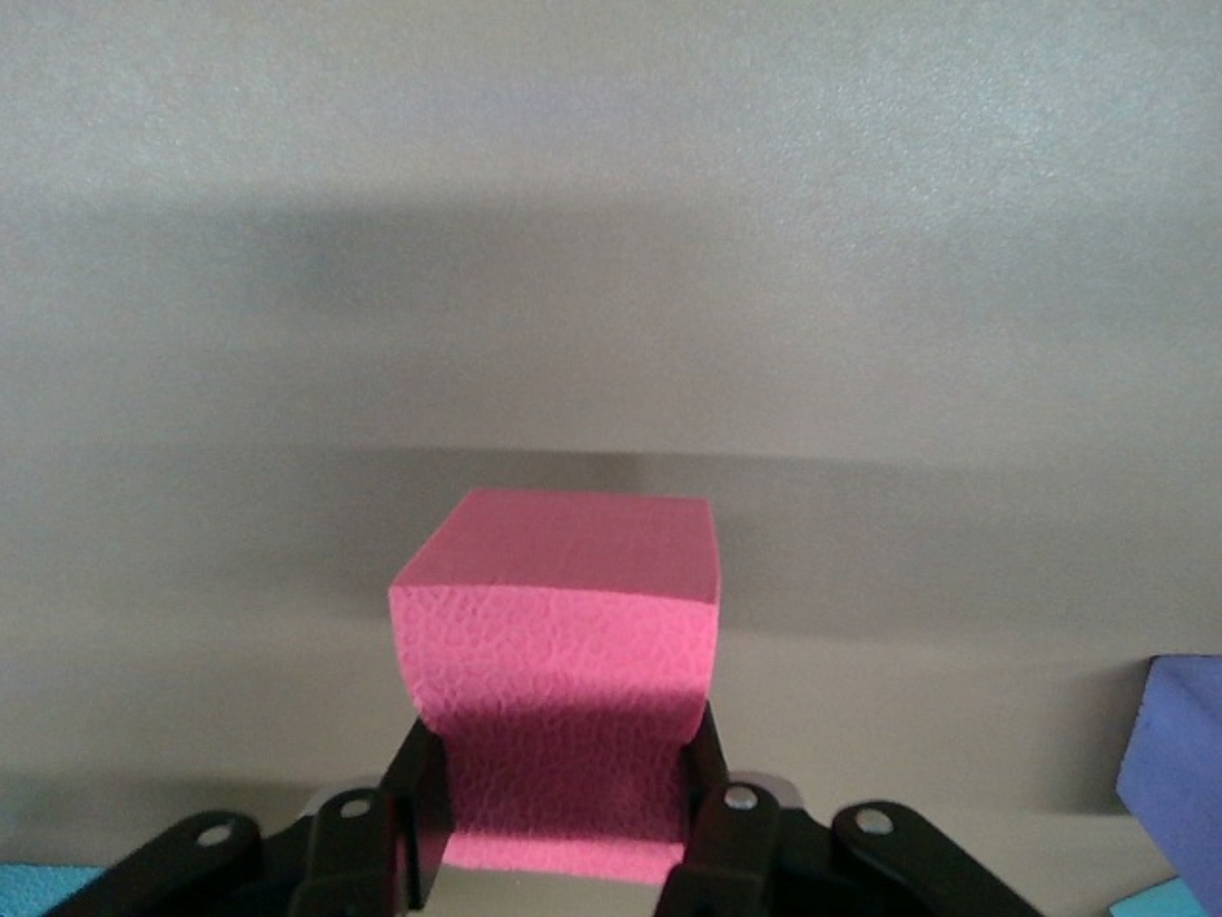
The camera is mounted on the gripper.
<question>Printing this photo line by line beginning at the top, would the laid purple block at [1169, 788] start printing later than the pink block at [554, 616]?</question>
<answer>Yes.</answer>
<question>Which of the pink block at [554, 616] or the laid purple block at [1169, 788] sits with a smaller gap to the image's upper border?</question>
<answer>The pink block.</answer>
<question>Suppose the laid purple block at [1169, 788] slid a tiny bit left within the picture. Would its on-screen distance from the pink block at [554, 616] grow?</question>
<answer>No.</answer>
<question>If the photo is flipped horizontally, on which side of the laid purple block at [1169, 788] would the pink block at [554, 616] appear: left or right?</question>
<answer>Right.</answer>
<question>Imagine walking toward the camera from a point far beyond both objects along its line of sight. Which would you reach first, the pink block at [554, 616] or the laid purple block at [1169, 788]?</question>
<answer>The laid purple block.</answer>
